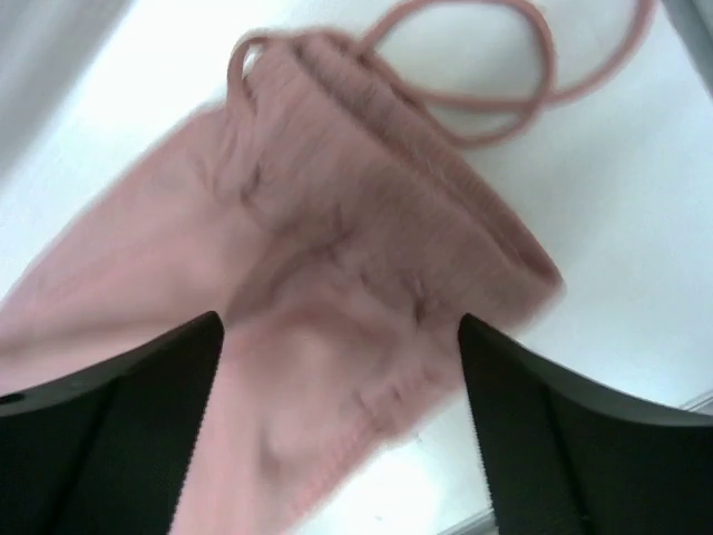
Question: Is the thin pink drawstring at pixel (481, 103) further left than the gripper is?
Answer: nope

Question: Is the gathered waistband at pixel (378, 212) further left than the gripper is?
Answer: nope

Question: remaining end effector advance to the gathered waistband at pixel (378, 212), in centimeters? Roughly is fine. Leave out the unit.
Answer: 5

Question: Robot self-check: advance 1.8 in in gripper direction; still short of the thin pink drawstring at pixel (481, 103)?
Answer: yep

